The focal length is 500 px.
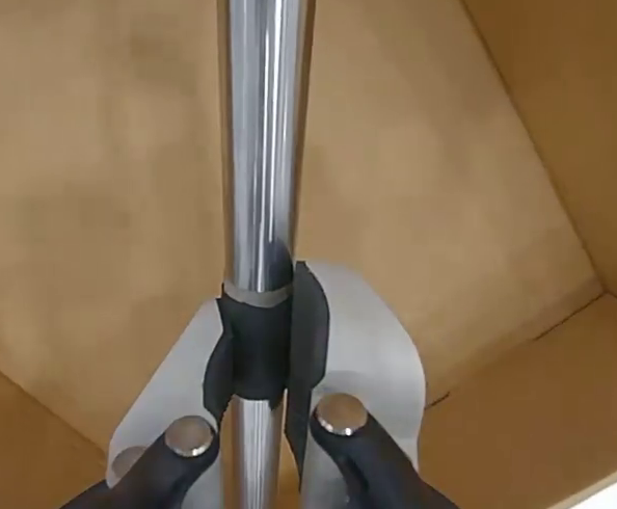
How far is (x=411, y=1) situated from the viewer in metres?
0.152

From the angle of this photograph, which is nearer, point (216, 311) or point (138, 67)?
point (216, 311)

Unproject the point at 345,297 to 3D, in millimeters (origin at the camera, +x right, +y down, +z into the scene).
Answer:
(7, 10, 107)

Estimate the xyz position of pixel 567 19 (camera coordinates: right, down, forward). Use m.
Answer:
(0.062, -0.056, 0.123)

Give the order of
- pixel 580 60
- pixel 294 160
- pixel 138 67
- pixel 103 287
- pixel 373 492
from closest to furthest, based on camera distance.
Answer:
pixel 373 492
pixel 294 160
pixel 580 60
pixel 138 67
pixel 103 287

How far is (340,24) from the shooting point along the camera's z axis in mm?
152

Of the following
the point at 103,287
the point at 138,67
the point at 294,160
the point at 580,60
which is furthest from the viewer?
the point at 103,287

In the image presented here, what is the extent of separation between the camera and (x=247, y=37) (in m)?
0.087

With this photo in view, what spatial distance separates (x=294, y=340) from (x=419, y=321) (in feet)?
0.318

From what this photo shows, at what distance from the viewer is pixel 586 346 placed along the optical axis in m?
0.193

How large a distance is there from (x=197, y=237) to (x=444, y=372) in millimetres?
115

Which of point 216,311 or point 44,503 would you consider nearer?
point 216,311

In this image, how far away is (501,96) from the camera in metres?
0.167

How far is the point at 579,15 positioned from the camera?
0.390 ft

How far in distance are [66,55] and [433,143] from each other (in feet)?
0.393

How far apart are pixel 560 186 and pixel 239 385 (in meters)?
0.134

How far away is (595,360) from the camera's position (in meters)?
0.187

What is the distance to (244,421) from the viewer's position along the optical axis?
0.129m

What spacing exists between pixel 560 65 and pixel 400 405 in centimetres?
10.4

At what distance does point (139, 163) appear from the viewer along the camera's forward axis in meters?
0.163

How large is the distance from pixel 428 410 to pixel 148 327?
0.401 feet

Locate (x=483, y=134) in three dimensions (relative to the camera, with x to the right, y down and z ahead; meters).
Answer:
(0.058, -0.039, 0.171)
